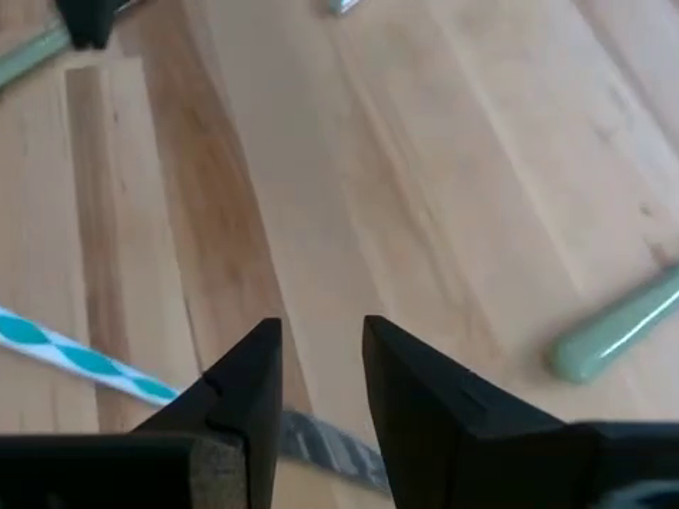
### Where should a highlight box go to cover the green handle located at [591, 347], left or right?
Right

### To push the green handle off the nearer of the photo's left and right edges, which side of it do I poke, right or left?
Left

